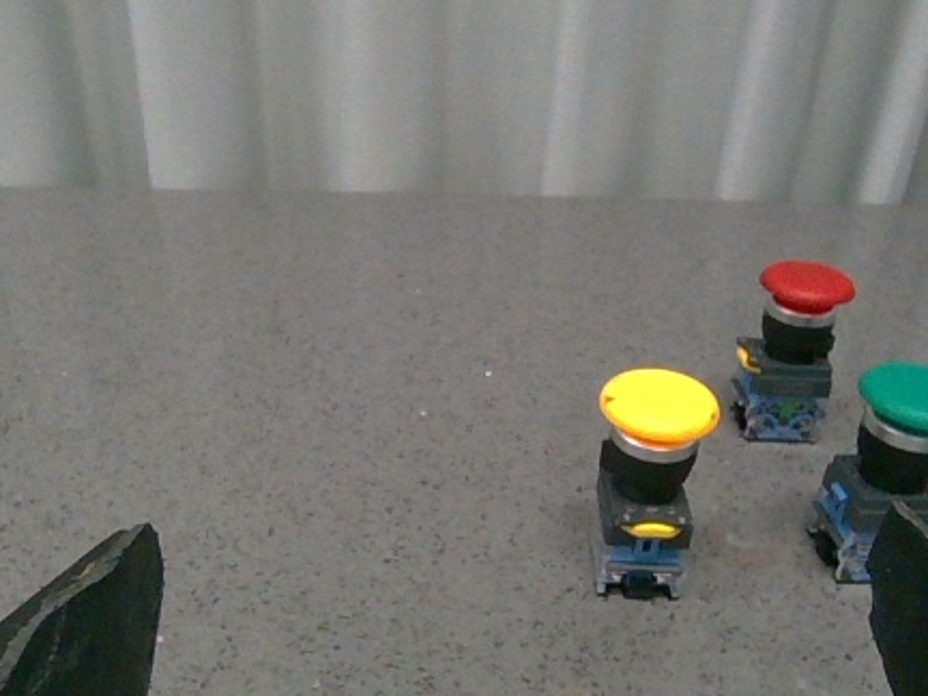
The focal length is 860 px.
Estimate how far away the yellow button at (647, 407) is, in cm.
27.7
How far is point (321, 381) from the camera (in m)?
0.428
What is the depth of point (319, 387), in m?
0.422
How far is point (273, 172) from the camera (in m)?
0.714
